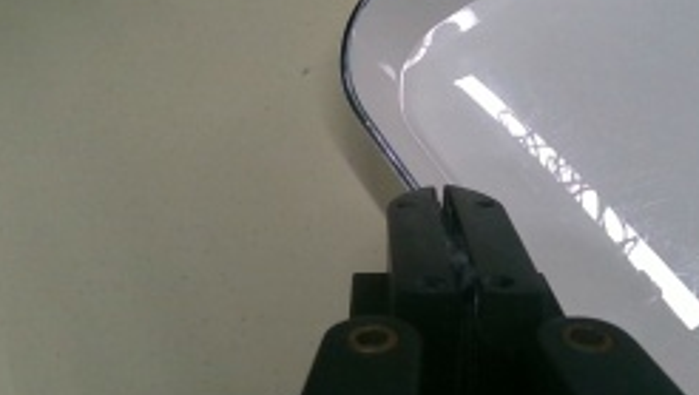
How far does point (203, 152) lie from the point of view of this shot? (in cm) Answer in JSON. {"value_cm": 15.9}
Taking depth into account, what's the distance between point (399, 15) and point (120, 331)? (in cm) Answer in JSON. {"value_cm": 9.8}
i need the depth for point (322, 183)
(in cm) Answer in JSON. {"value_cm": 14.5}
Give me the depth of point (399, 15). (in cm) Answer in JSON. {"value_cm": 14.7}
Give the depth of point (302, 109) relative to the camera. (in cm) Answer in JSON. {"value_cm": 15.5}
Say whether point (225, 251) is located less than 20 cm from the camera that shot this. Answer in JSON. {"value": true}
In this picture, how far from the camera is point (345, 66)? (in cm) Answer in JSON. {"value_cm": 14.4}
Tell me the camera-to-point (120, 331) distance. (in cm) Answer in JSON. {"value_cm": 14.4}
